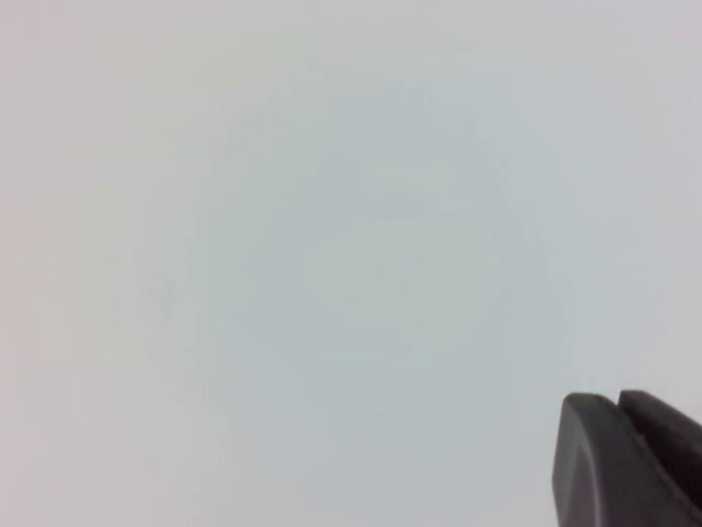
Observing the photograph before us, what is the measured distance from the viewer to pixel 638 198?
37.0 cm

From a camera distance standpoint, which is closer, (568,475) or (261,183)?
(568,475)

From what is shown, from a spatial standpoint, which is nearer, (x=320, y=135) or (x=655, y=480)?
(x=655, y=480)

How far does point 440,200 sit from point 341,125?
0.230 ft

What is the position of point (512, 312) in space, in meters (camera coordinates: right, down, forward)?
(0.093, 0.022, 0.372)

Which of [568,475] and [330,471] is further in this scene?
[330,471]

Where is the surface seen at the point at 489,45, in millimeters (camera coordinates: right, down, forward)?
(80, -127, 374)

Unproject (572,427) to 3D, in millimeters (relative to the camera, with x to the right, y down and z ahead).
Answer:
(36, 25, 107)

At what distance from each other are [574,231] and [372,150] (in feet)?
0.397

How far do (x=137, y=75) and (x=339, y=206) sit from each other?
0.454 ft

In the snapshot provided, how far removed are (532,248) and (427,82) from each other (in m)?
0.110

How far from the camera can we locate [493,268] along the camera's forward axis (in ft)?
1.221

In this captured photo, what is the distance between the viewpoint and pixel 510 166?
372mm

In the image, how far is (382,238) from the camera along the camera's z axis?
0.375 meters

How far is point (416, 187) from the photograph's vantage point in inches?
14.74

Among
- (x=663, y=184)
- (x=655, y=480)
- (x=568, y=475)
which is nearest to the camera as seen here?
(x=655, y=480)

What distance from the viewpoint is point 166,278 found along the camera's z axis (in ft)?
1.255

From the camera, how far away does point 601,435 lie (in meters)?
0.094

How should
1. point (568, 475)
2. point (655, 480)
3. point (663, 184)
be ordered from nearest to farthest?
point (655, 480) < point (568, 475) < point (663, 184)

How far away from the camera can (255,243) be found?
379mm

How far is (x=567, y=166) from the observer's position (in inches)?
14.61

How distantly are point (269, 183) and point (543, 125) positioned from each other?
0.516 feet

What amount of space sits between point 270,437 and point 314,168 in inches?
6.12
